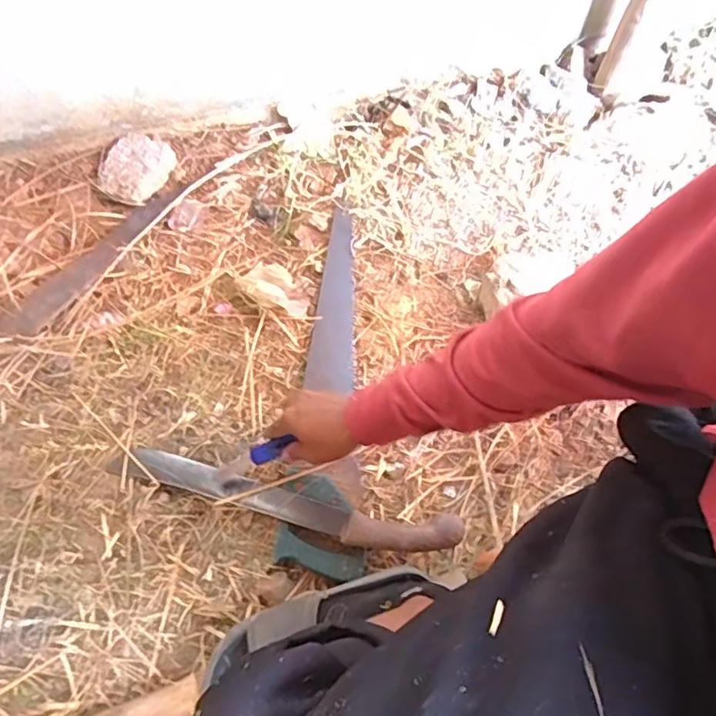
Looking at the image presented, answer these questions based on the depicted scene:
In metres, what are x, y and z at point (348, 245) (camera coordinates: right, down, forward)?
(-0.014, -0.159, 0.821)

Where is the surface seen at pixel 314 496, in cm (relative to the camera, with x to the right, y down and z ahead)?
(-5.1, 16.3, 68.0)

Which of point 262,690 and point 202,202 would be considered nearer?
point 262,690

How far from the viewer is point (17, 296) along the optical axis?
0.812 metres

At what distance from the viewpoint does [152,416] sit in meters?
0.711

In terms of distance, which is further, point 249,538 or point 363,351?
point 363,351

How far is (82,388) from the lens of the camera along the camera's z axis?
719mm

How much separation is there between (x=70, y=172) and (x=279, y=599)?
0.688 metres

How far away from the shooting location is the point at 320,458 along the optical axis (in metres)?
0.573

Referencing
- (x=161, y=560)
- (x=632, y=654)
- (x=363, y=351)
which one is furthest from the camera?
(x=363, y=351)

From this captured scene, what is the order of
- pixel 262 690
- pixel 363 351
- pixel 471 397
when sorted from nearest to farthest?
1. pixel 262 690
2. pixel 471 397
3. pixel 363 351

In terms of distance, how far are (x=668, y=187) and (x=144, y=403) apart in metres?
0.838

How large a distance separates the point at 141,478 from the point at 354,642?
41.0 centimetres

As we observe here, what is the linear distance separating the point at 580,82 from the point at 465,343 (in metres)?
0.732

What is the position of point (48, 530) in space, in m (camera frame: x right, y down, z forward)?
(-0.350, 0.195, 0.655)

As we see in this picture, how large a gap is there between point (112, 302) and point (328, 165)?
0.385 meters

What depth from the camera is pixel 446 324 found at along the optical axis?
2.636 ft

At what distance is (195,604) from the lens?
0.642 meters

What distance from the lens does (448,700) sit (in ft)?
0.800

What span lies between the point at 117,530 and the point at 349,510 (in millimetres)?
267

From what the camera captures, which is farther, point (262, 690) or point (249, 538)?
point (249, 538)

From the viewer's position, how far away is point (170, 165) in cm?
86.3

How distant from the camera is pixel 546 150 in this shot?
2.959 feet
